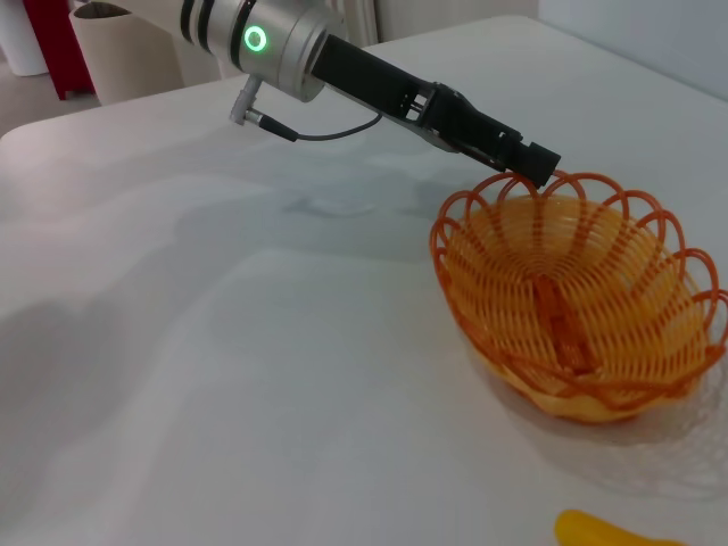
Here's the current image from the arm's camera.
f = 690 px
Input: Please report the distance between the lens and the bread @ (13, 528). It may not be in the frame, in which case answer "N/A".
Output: N/A
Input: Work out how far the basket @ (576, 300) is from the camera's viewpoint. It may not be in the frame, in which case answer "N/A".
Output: 36.5cm
